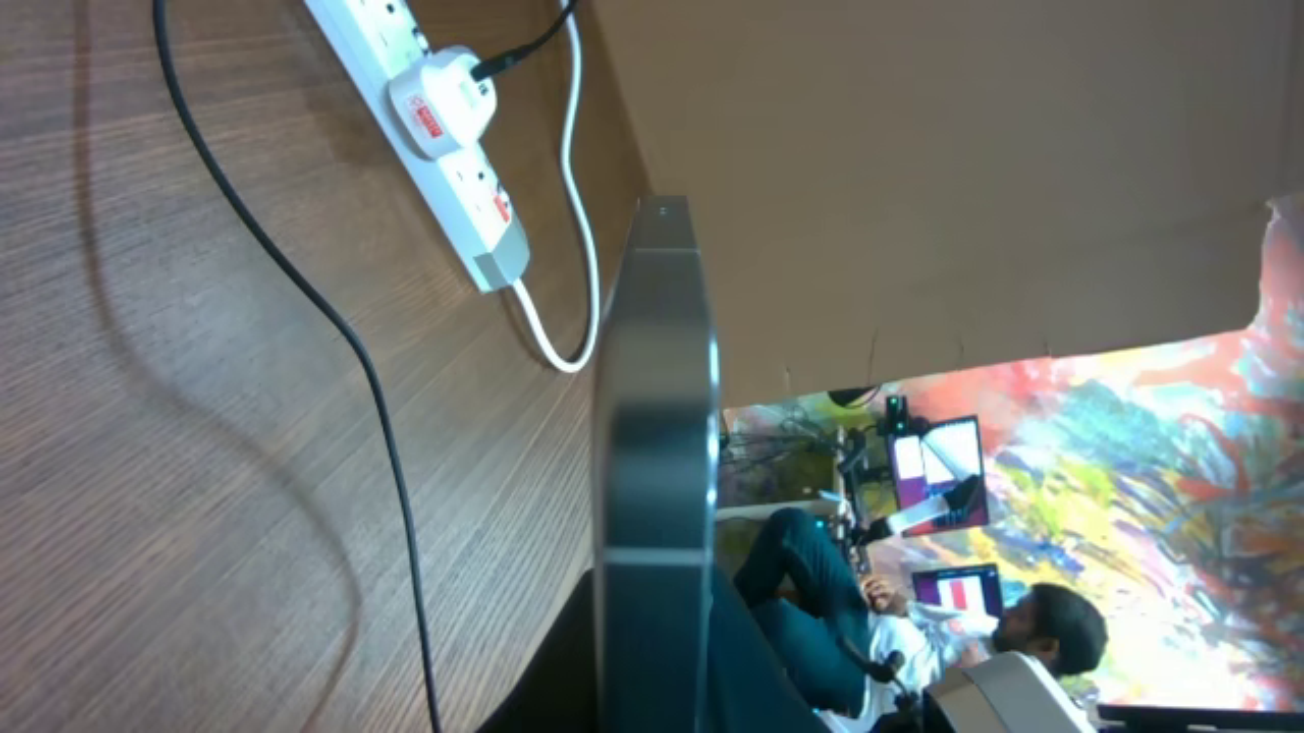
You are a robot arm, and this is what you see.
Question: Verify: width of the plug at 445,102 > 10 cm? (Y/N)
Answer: N.

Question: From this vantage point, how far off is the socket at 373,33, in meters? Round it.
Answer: 0.36 m.

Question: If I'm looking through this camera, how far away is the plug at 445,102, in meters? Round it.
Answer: 0.36 m.

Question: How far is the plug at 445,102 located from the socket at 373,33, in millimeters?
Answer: 54 mm.

